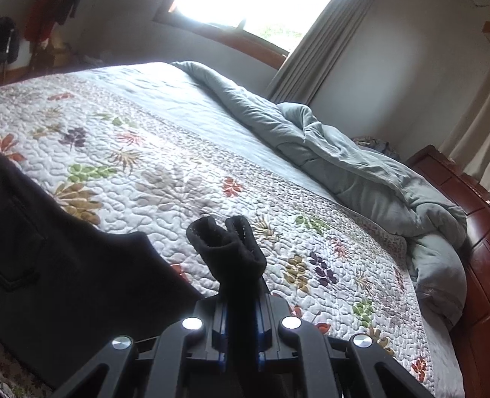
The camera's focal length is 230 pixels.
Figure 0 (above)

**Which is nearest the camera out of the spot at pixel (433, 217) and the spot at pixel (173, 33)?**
spot at pixel (433, 217)

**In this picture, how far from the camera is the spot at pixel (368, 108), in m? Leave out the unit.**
1.83

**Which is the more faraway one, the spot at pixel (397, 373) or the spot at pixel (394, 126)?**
spot at pixel (394, 126)

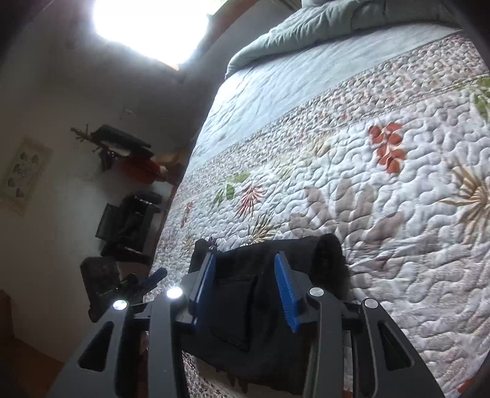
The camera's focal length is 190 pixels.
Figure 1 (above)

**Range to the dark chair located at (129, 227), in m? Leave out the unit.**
1.62

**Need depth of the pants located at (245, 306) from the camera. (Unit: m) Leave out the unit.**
0.21

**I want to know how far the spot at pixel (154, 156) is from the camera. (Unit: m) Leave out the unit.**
2.14

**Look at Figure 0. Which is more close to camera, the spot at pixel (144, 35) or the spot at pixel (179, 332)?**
spot at pixel (179, 332)

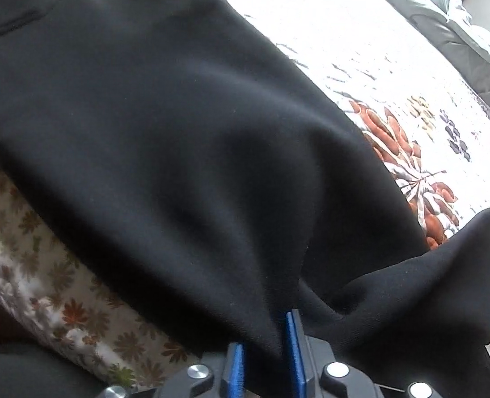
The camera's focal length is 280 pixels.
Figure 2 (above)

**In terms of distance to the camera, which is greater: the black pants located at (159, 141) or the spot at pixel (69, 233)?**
black pants located at (159, 141)

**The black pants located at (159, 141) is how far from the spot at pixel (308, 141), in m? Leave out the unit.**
0.08

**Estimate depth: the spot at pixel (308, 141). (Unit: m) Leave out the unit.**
0.14

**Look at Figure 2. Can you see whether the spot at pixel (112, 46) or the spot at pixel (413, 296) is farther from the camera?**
spot at pixel (112, 46)

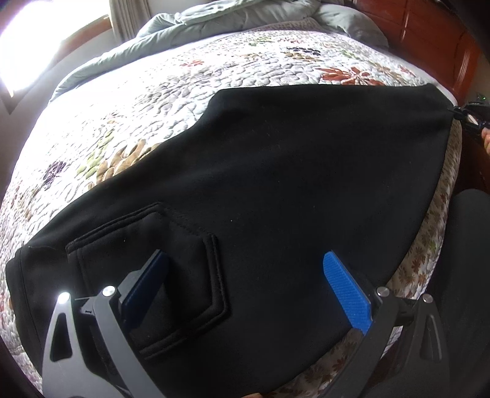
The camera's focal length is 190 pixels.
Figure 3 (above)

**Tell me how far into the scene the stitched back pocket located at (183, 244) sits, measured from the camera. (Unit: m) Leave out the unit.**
0.11

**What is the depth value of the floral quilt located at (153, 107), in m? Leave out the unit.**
0.23

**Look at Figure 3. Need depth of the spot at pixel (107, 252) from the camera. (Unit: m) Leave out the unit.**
0.10

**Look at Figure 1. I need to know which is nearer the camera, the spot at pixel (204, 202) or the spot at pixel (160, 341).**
spot at pixel (160, 341)

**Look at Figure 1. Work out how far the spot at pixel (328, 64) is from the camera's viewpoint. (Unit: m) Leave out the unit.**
0.38

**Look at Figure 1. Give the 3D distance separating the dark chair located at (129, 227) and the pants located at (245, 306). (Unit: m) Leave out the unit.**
1.83

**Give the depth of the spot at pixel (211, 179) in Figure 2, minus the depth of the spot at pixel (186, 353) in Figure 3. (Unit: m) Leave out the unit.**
0.05

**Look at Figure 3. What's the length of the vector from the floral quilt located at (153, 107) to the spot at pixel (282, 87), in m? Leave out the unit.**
0.19

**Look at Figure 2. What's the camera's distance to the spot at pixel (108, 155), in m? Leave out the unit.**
0.12

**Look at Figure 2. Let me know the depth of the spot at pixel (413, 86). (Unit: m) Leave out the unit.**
0.31

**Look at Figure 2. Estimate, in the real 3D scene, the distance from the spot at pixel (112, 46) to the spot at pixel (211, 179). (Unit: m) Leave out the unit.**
0.13

